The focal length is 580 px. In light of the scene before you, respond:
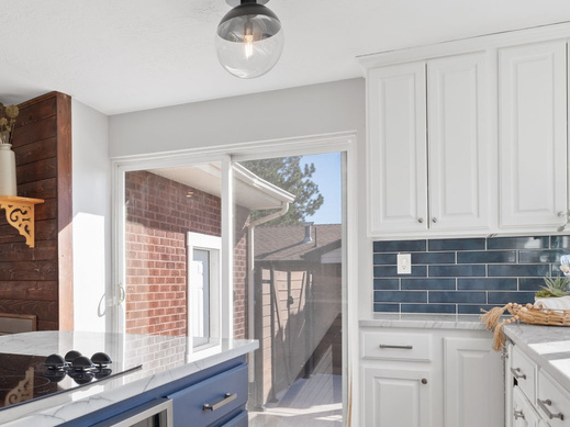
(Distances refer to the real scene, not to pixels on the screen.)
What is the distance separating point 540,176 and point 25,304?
10.1 ft

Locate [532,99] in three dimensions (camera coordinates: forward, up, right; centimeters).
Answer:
(310, 53, 114)

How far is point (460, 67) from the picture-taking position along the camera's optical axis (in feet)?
10.5

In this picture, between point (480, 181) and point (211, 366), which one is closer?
point (211, 366)

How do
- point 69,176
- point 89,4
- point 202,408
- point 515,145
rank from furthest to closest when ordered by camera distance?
point 69,176 → point 515,145 → point 89,4 → point 202,408

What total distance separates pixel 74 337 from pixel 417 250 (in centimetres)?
211

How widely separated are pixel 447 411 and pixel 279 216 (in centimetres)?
158

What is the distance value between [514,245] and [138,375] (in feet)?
8.54

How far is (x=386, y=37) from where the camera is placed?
10.2 ft

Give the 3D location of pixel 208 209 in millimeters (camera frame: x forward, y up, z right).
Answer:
(4053, 29, -550)

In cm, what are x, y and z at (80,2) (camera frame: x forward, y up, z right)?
(252, 93, -90)

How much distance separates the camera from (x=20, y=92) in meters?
3.58

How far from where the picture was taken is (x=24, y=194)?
3.69 metres

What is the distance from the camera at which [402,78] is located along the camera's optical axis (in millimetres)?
3257

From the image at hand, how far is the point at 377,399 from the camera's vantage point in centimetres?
295

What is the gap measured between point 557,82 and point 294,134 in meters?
1.40

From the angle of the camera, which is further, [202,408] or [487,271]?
[487,271]

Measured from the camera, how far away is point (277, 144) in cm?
387

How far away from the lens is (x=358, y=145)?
3.72 meters

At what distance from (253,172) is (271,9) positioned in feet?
4.58

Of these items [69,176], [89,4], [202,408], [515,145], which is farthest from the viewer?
[69,176]

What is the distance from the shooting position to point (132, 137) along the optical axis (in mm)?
4125

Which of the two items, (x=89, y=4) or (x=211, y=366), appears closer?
(x=211, y=366)
